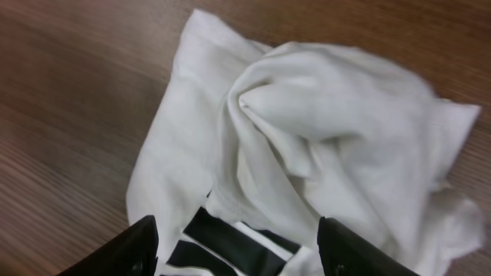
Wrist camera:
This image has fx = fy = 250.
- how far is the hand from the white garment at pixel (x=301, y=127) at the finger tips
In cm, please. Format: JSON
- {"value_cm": 6.8}
